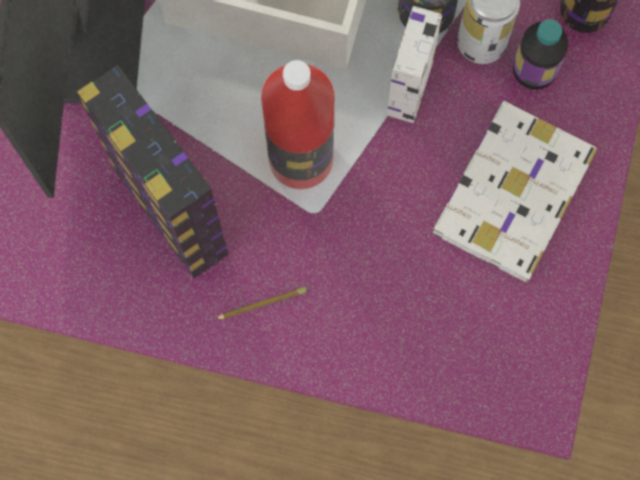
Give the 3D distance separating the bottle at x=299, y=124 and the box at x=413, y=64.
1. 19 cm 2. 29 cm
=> 1.
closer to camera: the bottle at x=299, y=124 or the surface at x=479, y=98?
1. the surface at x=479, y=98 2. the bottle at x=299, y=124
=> 2.
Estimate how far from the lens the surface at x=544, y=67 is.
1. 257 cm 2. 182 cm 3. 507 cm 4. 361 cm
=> 2.
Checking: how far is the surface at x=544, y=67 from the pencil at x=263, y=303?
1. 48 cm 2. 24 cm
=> 1.
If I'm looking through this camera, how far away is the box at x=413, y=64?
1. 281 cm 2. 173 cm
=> 2.
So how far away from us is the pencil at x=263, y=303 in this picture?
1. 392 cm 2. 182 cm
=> 2.
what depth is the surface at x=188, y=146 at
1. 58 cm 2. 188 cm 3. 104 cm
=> 2.
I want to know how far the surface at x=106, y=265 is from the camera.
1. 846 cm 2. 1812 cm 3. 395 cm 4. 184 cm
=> 4.
